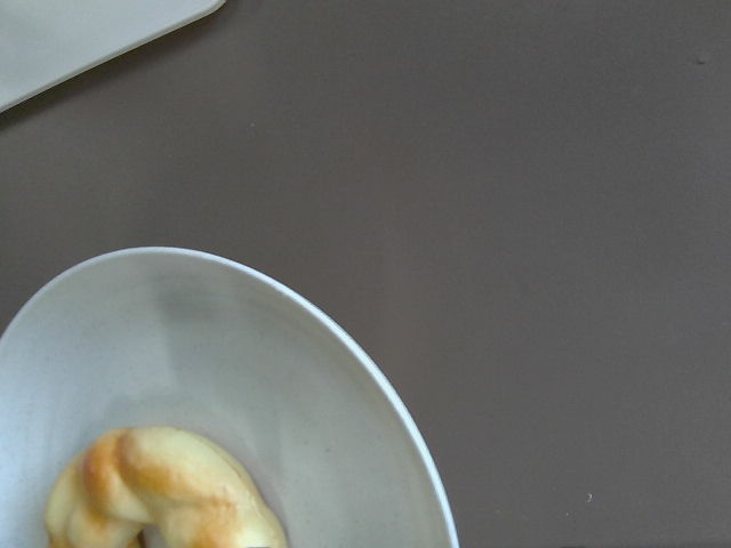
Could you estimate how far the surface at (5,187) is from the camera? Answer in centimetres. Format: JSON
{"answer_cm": 43.2}
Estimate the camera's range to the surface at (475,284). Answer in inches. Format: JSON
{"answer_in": 12.7}
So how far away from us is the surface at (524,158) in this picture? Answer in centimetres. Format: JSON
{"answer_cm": 30.9}
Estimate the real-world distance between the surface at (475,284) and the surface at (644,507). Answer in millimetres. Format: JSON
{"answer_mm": 158}
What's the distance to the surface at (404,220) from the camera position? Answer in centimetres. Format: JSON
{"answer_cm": 33.2}
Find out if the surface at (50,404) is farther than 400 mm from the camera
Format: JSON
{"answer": false}
